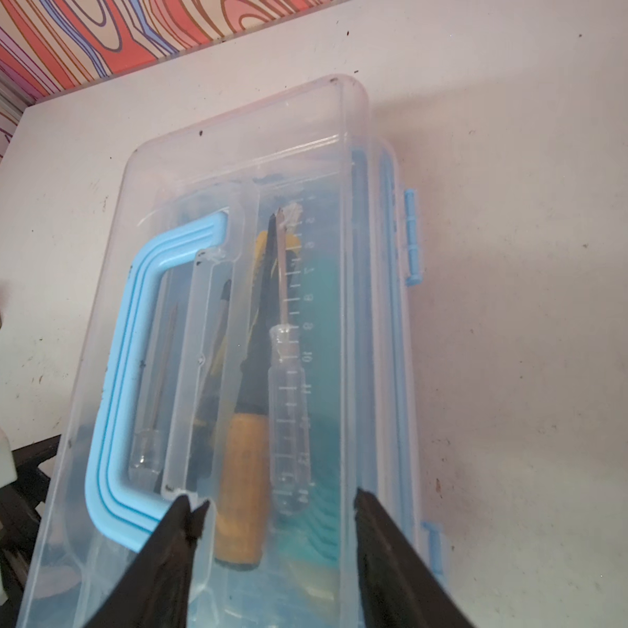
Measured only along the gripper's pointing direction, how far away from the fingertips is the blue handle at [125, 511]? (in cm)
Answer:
That'd be 2.6 cm.
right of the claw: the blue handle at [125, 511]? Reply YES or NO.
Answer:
NO
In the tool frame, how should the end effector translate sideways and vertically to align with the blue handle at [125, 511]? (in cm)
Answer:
Move the gripper 5.2 cm to the left and 3.5 cm down.
